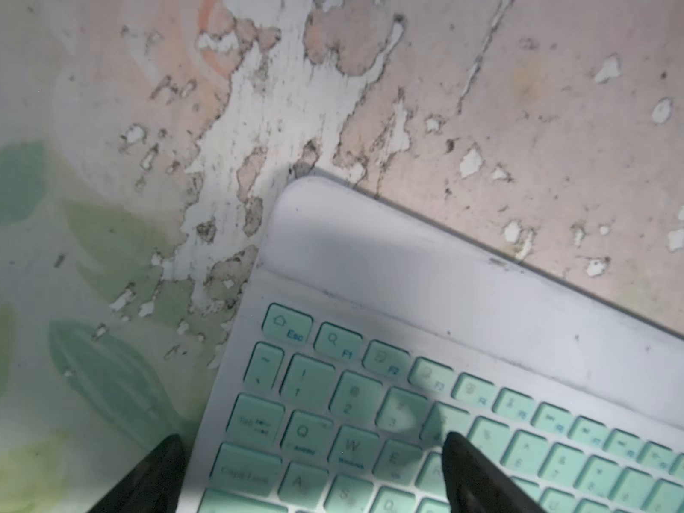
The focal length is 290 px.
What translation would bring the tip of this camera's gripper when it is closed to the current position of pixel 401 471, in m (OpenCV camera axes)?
(0.028, 0.013, 0.002)

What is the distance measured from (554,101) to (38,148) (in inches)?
5.71

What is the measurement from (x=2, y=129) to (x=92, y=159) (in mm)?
22

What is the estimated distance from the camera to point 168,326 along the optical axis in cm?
8.2

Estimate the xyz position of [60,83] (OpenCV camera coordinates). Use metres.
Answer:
(-0.072, -0.042, 0.069)

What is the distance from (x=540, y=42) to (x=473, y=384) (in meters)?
0.097

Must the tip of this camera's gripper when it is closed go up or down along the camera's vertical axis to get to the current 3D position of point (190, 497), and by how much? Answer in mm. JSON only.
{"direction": "down", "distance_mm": 18}

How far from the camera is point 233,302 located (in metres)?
0.084

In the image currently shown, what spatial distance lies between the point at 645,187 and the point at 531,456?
9.2 cm

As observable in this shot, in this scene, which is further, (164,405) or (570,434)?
(570,434)

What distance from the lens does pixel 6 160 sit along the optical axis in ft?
0.225

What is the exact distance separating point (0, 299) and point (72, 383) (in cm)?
3.0

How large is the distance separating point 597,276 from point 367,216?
0.269 feet

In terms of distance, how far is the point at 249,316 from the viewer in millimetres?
81

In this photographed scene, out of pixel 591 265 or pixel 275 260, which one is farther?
pixel 591 265

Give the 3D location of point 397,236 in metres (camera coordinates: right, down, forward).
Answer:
(0.016, -0.005, 0.088)

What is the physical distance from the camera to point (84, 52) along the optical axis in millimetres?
69

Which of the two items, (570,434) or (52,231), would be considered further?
(570,434)

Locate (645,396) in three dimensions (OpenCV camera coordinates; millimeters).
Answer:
(111, 48, 115)

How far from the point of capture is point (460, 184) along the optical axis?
0.301ft

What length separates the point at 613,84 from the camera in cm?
9.5

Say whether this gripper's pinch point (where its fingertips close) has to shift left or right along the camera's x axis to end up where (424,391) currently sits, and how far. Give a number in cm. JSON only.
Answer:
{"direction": "right", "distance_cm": 3.4}

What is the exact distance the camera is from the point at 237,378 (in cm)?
8.2

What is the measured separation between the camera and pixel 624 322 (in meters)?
0.109

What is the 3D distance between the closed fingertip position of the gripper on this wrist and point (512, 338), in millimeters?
71
